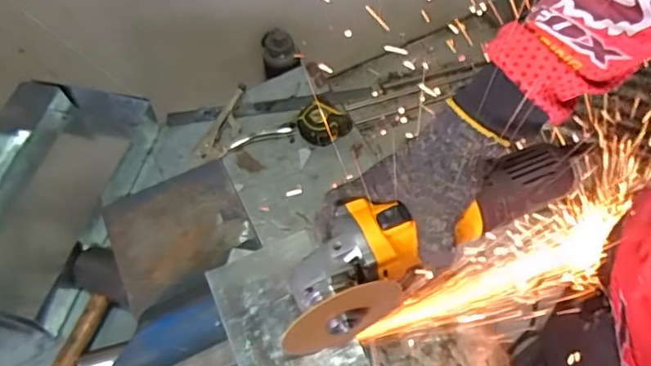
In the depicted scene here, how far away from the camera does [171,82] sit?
4.610 feet

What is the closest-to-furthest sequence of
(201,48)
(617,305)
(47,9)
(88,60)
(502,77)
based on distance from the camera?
(502,77), (617,305), (47,9), (88,60), (201,48)

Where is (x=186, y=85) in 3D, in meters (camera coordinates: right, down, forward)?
(-0.354, -0.248, 1.428)

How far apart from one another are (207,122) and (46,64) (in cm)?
50.9

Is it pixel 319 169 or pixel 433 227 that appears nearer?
pixel 433 227

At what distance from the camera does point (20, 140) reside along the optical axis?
933 millimetres

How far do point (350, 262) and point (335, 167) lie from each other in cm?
45.2

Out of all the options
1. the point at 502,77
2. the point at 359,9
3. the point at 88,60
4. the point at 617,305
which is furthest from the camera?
the point at 359,9

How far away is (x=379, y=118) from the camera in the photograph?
5.227 feet

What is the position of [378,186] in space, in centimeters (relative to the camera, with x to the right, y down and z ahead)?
(4.4, 0.3, 46.7)

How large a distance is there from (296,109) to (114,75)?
0.591m

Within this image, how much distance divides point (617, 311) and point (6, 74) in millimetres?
1202

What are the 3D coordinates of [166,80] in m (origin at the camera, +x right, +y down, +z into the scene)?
(-0.394, -0.254, 1.395)

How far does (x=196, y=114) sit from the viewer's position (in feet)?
3.126

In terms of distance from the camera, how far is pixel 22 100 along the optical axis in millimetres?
962

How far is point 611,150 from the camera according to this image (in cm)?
69.4

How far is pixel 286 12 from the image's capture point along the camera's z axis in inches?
56.91

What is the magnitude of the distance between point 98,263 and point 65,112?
352mm

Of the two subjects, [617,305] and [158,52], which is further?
[158,52]

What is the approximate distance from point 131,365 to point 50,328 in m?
0.343

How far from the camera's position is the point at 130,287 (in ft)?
1.979

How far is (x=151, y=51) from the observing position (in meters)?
1.326

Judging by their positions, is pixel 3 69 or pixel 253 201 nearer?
pixel 253 201
